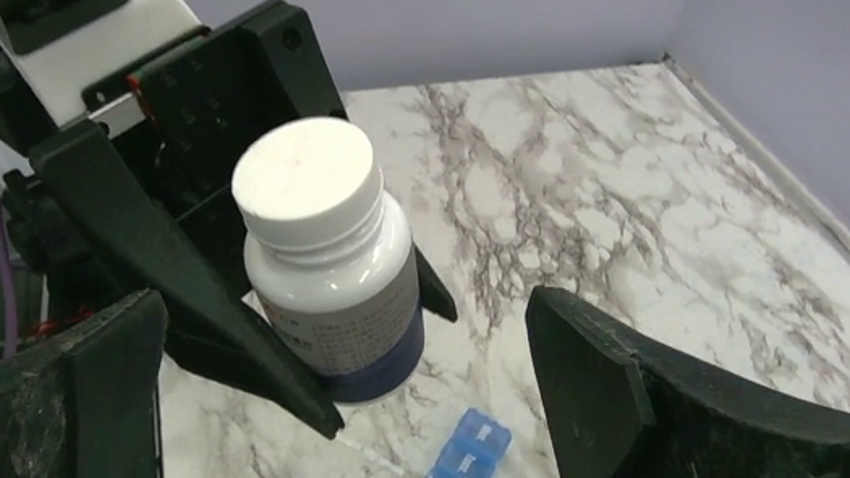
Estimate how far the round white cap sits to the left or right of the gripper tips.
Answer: 1.0 centimetres to the left
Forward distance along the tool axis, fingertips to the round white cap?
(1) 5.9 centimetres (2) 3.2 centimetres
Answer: (2) 3.2 centimetres
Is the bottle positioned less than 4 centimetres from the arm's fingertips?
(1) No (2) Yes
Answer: (2) Yes
